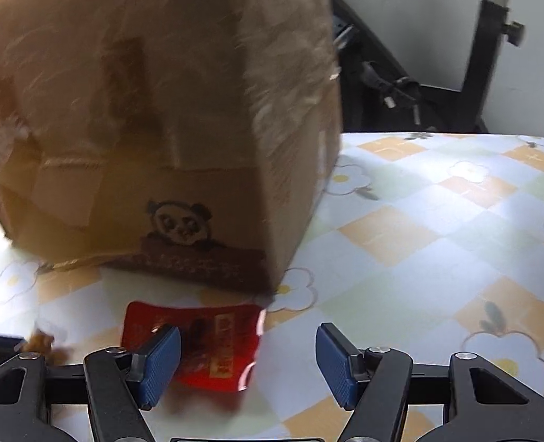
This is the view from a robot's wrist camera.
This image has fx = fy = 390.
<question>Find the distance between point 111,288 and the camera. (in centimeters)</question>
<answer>Roughly 26.2cm.</answer>
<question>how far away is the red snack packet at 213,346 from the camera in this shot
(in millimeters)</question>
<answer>Roughly 204mm.</answer>
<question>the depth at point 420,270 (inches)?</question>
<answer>9.4in.</answer>
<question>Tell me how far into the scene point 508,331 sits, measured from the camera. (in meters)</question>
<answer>That's 0.187m.</answer>
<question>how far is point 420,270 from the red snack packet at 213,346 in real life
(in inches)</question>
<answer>About 5.3in apart.</answer>
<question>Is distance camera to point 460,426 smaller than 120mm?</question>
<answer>Yep.</answer>
